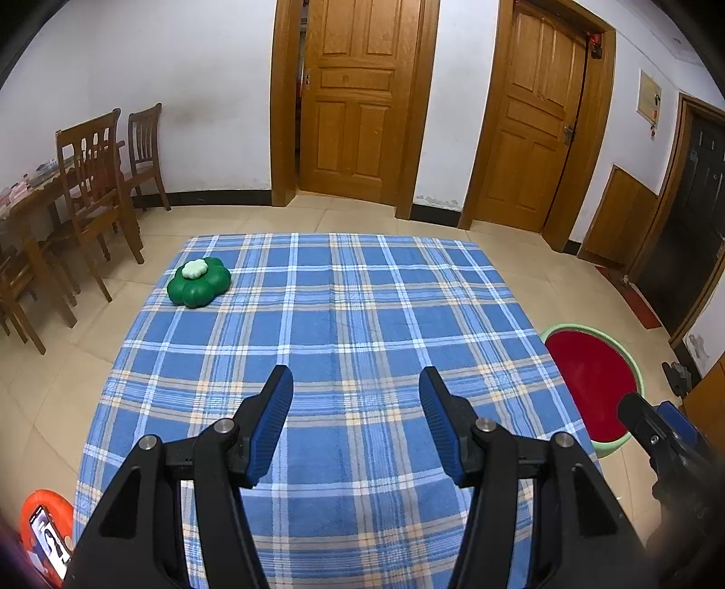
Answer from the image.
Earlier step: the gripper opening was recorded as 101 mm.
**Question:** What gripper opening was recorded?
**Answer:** 101 mm

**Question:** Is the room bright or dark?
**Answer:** Bright

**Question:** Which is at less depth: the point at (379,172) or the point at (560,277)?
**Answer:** The point at (560,277).

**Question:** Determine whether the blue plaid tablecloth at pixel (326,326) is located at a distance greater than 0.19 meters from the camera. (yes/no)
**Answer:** Yes.

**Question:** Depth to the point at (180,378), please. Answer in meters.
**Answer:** Approximately 0.24 meters.

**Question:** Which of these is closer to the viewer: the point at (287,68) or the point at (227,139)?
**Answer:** The point at (287,68).

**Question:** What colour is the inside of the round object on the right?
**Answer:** The inside of the round object is dark red.

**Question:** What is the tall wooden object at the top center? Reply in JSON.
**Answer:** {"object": "door"}

